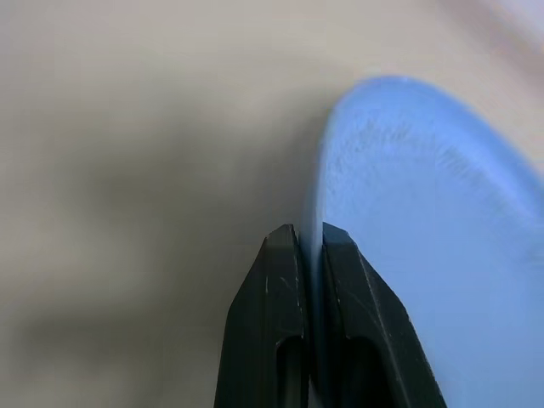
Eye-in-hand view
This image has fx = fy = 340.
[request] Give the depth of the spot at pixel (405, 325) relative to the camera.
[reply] 0.063 m.
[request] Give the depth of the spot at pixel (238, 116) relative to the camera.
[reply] 0.144 m.
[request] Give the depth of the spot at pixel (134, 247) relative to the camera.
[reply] 0.100 m.
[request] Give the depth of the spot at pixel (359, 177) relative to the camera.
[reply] 0.143 m.
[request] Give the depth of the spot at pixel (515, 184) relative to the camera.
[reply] 0.201 m.
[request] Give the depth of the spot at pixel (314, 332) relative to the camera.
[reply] 0.071 m.
